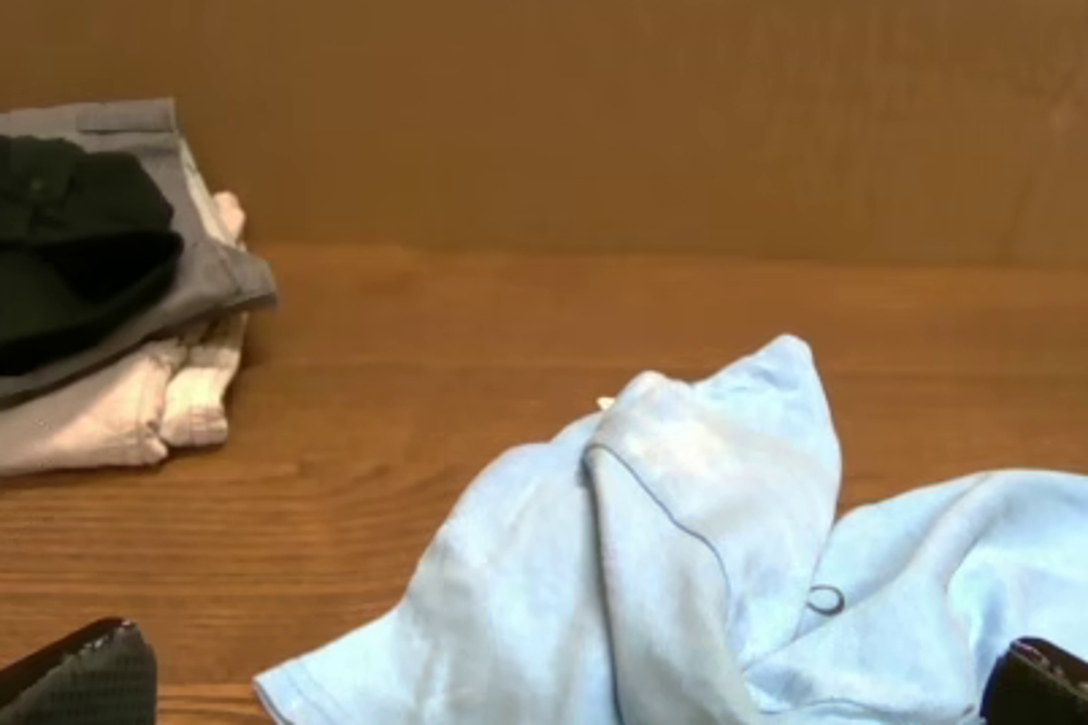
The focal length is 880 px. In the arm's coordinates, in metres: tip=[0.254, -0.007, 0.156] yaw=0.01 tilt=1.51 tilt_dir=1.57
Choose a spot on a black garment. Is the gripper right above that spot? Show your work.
Black garment: at (23, 220)
Where the gripper would land: below the image
Error right in the image ≈ -0.232 m
Error up in the image ≈ 0.287 m
Image right, in the arm's axes = (cos(yaw), sin(yaw)) = (cos(0.01), sin(0.01)) = (1.000, 0.010)
Image up, in the arm's axes = (-sin(yaw), cos(yaw)) = (-0.010, 1.000)
Move = error right × image right + error up × image up = -0.232 × (1.000, 0.010) + 0.287 × (-0.010, 1.000) = (-0.235, 0.285) m
Target = tip + move = (0.254, -0.007) + (-0.235, 0.285) = (0.019, 0.278) m
Length of the move = √((-0.235)² + 0.285²) = 0.369 m
Lined up (within 0.02 m)? 0.369 ≥ 0.02, so no
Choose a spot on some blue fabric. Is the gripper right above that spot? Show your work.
Blue fabric: at (607, 685)
Where the gripper would land: below the image
Error right in the image ≈ 0.020 m
Error up in the image ≈ 0.124 m
Image right, in the arm's axes = (cos(yaw), sin(yaw)) = (cos(0.01), sin(0.01)) = (1.000, 0.010)
Image up, in the arm's axes = (-sin(yaw), cos(yaw)) = (-0.010, 1.000)
Move = error right × image right + error up × image up = 0.020 × (1.000, 0.010) + 0.124 × (-0.010, 1.000) = (0.019, 0.124) m
Target = tip + move = (0.254, -0.007) + (0.019, 0.124) = (0.273, 0.117) m
Length of the move = √(0.019² + 0.124²) = 0.125 m
Lined up (within 0.02 m)? 0.125 ≥ 0.02, so no
